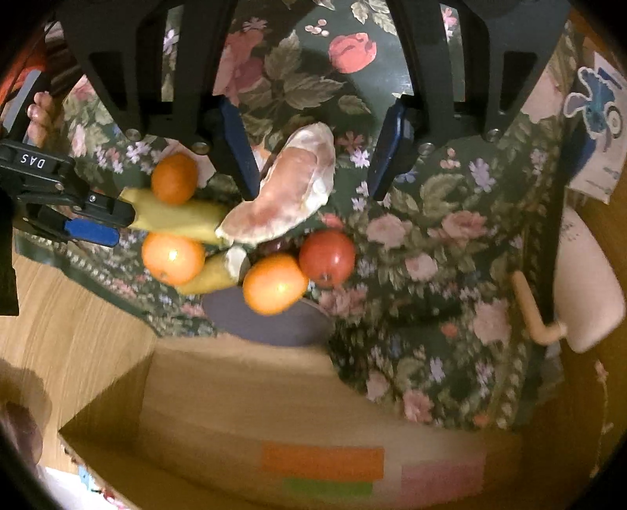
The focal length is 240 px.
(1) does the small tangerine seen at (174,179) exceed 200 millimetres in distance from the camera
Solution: No.
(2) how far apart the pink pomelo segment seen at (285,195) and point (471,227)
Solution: 158 millimetres.
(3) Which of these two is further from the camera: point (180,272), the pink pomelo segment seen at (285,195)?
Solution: Point (180,272).
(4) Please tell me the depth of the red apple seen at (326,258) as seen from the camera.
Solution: 189 millimetres.
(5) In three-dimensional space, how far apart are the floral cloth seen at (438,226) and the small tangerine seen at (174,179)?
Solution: 205 millimetres.
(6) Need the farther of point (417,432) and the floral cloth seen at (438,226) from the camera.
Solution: Point (417,432).
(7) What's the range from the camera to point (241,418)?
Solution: 352 millimetres.
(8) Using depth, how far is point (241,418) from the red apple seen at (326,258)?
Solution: 362 millimetres.
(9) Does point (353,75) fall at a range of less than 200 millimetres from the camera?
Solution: Yes.
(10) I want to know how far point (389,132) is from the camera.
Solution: 75 millimetres.
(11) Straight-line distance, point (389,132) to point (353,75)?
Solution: 62 millimetres.
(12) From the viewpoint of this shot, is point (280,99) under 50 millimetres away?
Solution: No.
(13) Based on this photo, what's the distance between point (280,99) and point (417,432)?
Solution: 447 millimetres.
